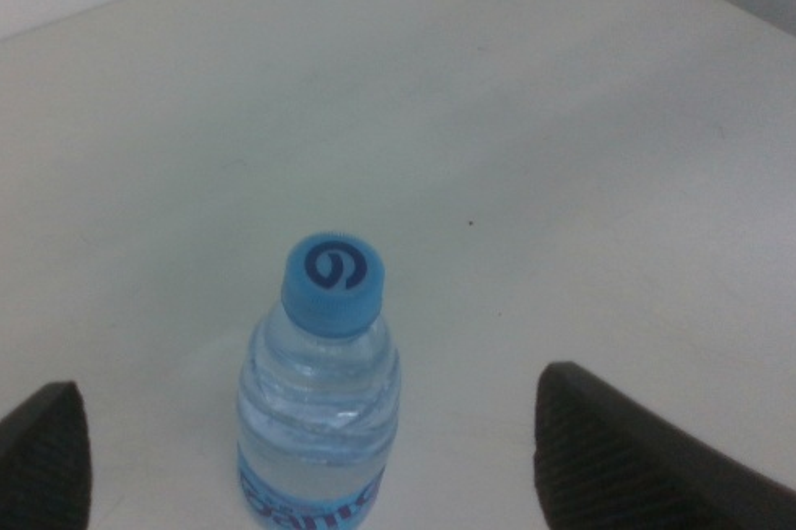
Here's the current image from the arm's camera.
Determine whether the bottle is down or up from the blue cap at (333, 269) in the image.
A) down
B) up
A
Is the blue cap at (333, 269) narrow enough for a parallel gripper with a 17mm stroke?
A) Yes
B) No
B
